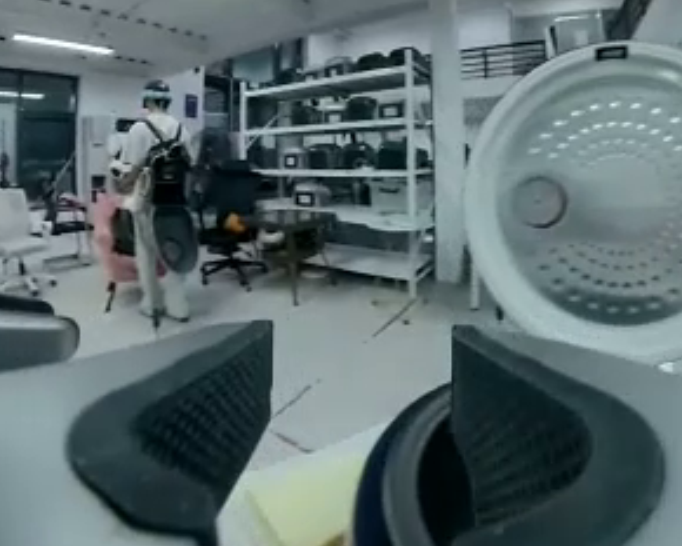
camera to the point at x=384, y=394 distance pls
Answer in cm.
179.0 centimeters
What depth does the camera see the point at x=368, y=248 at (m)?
3.598 meters
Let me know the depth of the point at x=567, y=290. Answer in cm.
28.5 centimeters
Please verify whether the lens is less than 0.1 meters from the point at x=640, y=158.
no
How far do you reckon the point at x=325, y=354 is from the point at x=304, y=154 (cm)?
200.5 centimeters
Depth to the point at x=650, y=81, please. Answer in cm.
19.4 centimeters
